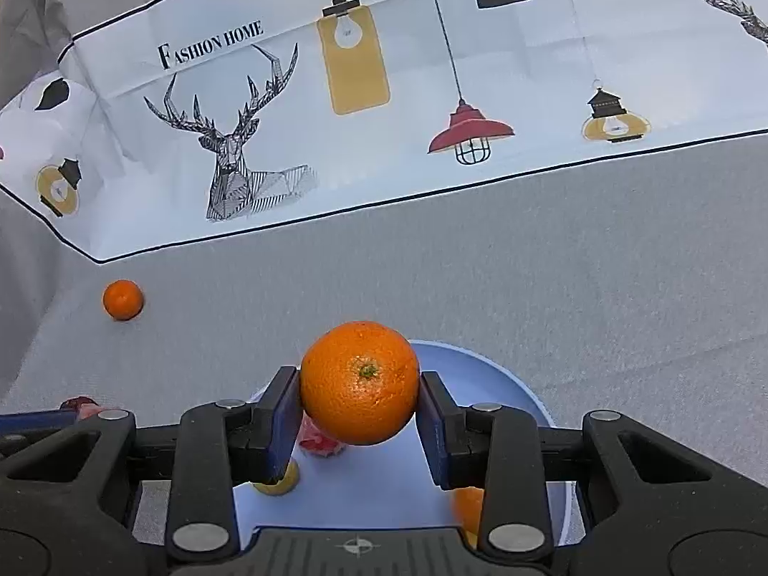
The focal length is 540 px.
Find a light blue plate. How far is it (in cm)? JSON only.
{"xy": [382, 486], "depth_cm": 26.5}
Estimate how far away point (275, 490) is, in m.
0.272
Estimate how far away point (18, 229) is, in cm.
46.3
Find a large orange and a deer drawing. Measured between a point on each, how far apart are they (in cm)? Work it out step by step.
Large orange: at (358, 372), depth ≈ 12.8 cm
Deer drawing: at (239, 192), depth ≈ 54.2 cm
Offset in the image plane ≈ 15.6 cm
Depth offset = 54.2 - 12.8 = 41.4 cm
Straight-line distance = sqrt(offset in the image plane^2 + depth offset^2) = sqrt(15.6^2 + 41.4^2) = 44.2 cm
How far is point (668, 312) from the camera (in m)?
0.288
